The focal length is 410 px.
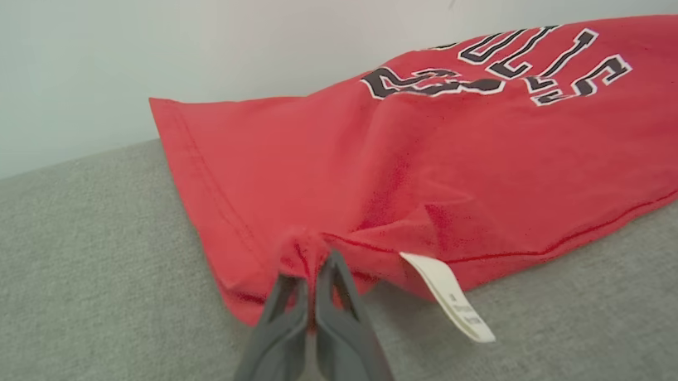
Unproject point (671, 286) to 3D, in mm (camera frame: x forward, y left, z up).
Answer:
(143, -114, -33)

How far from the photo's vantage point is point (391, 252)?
0.427ft

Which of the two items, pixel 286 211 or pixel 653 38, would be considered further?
pixel 653 38

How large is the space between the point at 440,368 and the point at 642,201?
0.12 m

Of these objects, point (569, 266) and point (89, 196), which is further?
point (89, 196)

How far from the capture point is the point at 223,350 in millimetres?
130

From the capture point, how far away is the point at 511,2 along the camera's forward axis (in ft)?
1.57

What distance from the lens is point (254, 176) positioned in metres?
0.20

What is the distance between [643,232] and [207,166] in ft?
0.64

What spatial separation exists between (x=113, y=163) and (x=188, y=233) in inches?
3.75

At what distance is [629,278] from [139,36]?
383mm

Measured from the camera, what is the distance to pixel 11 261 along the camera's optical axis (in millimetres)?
171

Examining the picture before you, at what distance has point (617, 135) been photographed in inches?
8.53

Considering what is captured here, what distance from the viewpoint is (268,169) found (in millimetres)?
207

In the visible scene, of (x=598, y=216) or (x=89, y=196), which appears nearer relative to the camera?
(x=598, y=216)

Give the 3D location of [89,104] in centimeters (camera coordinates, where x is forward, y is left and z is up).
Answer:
(36.6, 23.3, 8.1)

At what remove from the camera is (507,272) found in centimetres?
15.1
